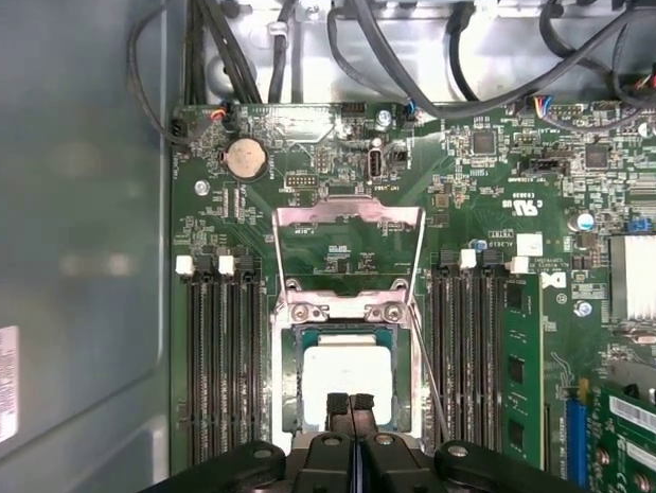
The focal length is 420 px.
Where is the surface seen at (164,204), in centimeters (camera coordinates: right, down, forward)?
(-8.3, -2.2, 21.3)

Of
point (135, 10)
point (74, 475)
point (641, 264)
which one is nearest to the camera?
point (74, 475)

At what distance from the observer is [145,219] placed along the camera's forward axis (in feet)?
0.639

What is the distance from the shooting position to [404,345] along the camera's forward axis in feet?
0.693

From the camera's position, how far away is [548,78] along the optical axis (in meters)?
0.205

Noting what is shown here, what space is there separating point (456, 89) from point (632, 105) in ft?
0.279

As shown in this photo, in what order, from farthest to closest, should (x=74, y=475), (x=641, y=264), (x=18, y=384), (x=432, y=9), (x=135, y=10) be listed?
(x=432, y=9), (x=641, y=264), (x=135, y=10), (x=74, y=475), (x=18, y=384)

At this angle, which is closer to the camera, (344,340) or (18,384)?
(18,384)

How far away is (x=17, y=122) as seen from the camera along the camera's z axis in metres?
0.109

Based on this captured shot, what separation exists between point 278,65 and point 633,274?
0.213 meters

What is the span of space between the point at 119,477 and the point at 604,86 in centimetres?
30.3

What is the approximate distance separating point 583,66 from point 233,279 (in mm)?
209

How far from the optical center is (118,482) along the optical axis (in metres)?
0.170

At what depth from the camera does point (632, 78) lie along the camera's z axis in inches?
8.69

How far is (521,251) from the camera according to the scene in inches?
8.43

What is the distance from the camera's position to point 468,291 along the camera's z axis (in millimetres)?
210

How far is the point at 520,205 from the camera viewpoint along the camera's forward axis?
21.5cm

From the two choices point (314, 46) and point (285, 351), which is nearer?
point (285, 351)

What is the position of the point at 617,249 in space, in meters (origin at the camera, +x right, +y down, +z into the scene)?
(0.144, 0.002, 0.208)

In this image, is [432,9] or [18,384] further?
[432,9]

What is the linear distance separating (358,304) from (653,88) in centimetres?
18.6

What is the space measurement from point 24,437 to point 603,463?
0.741ft

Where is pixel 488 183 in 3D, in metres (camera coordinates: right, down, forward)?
(0.082, -0.032, 0.216)
